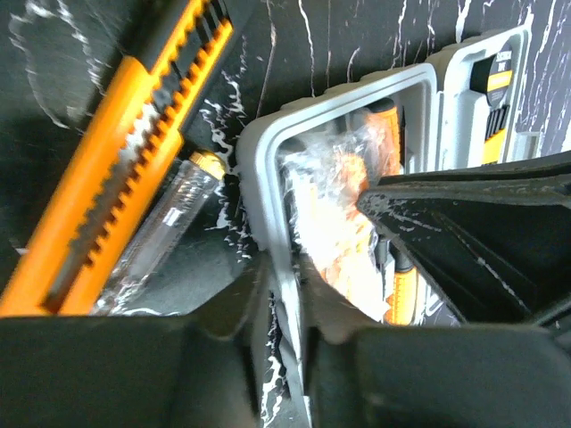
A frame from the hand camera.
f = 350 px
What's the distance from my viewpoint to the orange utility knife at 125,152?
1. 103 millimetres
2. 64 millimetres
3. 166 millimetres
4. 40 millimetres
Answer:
1. 103 millimetres
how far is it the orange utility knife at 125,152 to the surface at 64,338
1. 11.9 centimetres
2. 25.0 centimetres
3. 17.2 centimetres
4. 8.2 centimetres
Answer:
4. 8.2 centimetres
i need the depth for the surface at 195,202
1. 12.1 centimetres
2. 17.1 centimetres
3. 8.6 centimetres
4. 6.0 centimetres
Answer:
1. 12.1 centimetres
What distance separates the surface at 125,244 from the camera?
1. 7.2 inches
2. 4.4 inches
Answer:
2. 4.4 inches
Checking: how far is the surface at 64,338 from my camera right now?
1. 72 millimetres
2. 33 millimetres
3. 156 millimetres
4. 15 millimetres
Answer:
2. 33 millimetres
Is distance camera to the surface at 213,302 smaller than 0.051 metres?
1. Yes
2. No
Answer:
2. No
